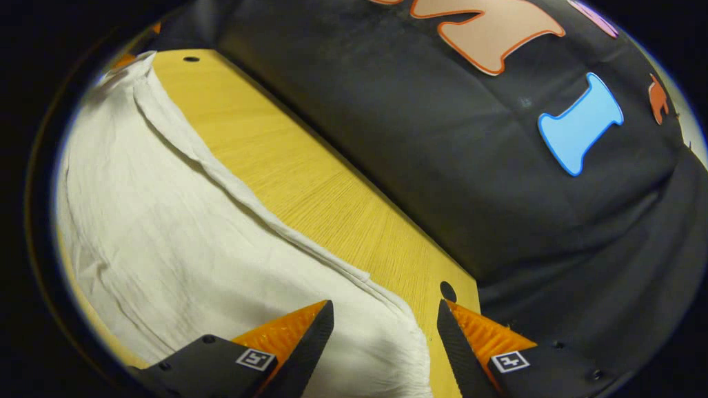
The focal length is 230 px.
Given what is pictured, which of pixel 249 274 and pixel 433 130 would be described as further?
pixel 433 130

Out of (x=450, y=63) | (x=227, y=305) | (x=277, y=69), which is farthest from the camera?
(x=277, y=69)

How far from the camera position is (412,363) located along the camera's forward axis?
166mm

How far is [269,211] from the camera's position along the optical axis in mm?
222

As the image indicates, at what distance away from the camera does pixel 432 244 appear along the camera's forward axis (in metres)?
0.436

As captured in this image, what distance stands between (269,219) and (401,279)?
0.206 m

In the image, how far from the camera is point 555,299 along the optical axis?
1.280 ft

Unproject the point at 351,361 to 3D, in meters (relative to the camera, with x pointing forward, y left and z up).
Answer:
(0.141, 0.009, -0.158)

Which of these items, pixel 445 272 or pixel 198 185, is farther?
pixel 445 272

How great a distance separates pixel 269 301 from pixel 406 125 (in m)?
0.318

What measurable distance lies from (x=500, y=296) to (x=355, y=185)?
1.871ft

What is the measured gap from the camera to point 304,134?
37.9 centimetres

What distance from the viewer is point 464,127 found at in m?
0.293

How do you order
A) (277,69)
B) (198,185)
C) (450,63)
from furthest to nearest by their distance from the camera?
(277,69) > (450,63) > (198,185)

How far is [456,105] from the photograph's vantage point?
0.911ft

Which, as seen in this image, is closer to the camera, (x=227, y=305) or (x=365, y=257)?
(x=227, y=305)

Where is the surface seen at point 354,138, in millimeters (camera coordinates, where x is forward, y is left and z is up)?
(368, 2, 119)

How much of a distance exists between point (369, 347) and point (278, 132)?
35.7cm

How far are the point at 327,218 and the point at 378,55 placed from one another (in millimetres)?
283

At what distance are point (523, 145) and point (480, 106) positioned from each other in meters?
0.104

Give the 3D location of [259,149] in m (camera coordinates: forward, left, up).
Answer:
(0.277, 0.131, 0.078)

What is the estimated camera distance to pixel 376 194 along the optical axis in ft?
1.358

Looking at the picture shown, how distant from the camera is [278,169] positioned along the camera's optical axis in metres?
0.280
